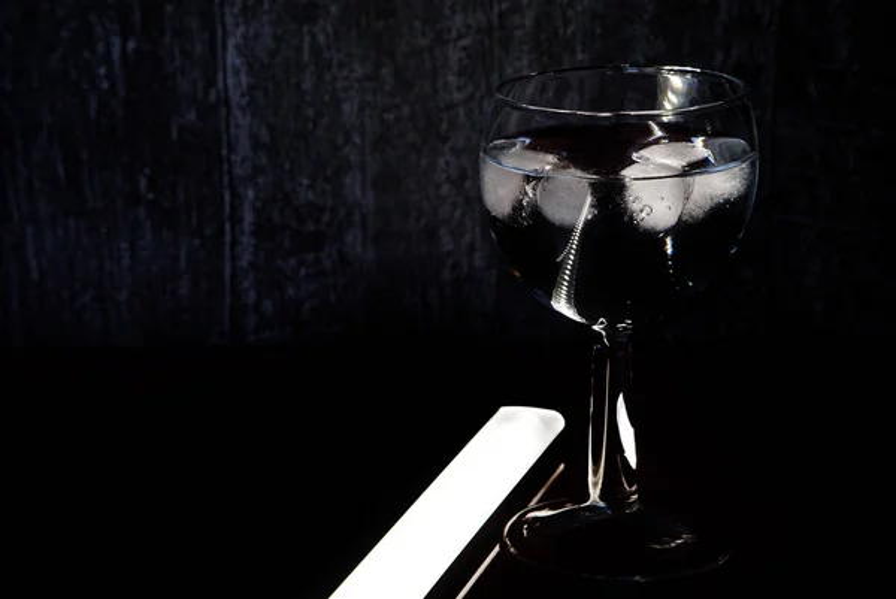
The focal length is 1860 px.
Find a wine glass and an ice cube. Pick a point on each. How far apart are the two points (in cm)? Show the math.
Wine glass: at (618, 263), depth ≈ 53.1 cm
Ice cube: at (719, 179), depth ≈ 53.0 cm
Difference in the image plane ≈ 3.7 cm
Depth difference = 53.1 − 53.0 = 0.1 cm
Straight-line distance = √(difference in the image plane² + depth difference²) = √(3.7² + 0.1²) = 3.7 cm
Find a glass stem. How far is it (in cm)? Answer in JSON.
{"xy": [610, 420], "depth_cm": 59.0}
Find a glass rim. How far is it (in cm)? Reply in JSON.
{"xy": [626, 69], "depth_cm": 57.3}
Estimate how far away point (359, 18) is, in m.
0.79
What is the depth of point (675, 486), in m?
0.61
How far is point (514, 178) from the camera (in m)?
0.54
